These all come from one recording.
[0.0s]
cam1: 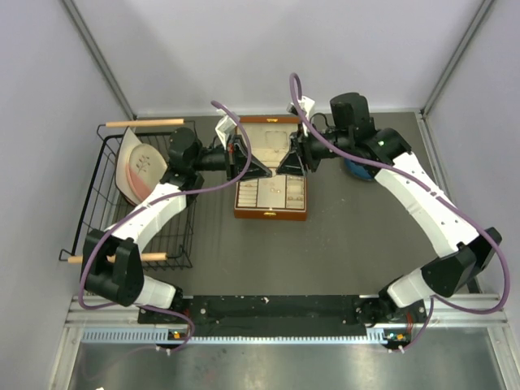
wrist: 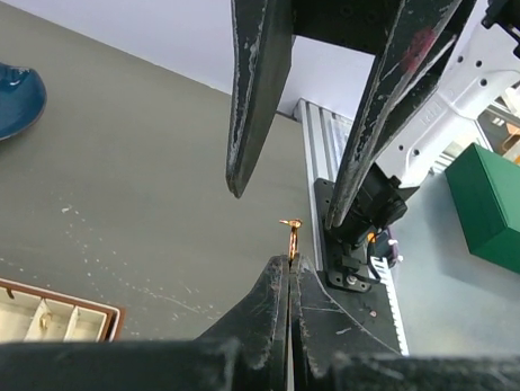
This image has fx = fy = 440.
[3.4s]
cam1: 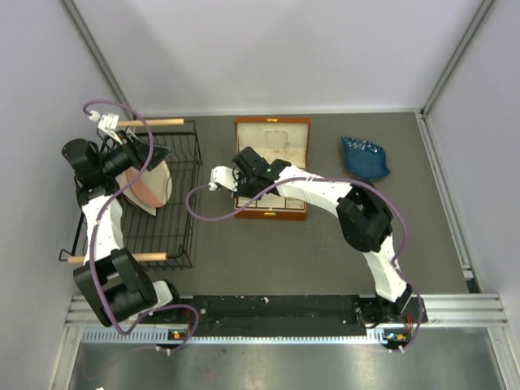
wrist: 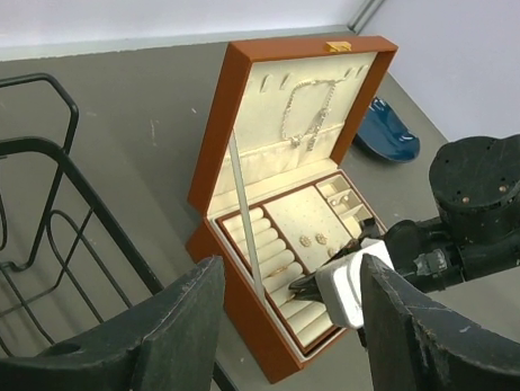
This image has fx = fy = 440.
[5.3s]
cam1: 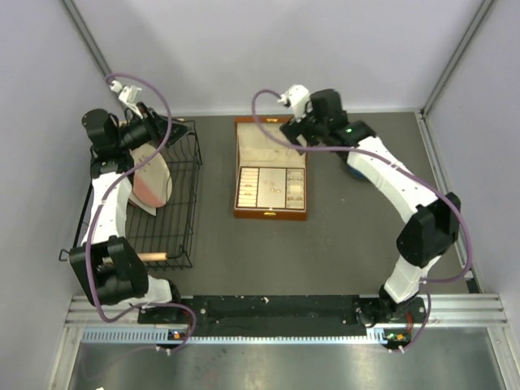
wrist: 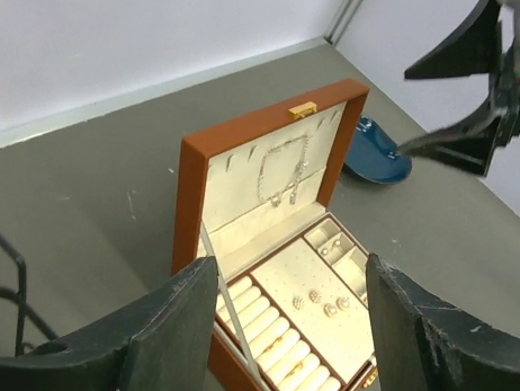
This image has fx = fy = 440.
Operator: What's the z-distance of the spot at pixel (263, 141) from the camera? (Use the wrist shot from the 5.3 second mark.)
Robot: 15.5 inches
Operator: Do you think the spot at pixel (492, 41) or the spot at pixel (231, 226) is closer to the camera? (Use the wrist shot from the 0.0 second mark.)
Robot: The spot at pixel (492, 41)
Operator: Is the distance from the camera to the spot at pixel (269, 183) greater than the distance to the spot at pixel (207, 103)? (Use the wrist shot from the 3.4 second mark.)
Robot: No
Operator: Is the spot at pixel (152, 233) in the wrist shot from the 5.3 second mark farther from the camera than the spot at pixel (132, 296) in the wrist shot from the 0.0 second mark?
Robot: Yes
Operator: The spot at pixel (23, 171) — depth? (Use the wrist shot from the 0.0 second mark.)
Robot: 19.2 inches
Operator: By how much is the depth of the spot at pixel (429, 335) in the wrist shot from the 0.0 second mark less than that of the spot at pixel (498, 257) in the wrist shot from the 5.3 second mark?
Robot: 5.8 inches
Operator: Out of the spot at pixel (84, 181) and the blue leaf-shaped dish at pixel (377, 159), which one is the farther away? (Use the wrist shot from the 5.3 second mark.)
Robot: The blue leaf-shaped dish at pixel (377, 159)
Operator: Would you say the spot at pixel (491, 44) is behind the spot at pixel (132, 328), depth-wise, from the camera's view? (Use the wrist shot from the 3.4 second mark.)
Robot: Yes
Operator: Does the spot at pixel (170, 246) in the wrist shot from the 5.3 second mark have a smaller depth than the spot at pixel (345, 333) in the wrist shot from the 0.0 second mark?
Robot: No
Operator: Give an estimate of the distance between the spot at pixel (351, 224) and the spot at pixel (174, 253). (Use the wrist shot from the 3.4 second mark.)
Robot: 8.8 inches
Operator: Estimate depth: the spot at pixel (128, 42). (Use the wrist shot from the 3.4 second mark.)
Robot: 24.6 inches
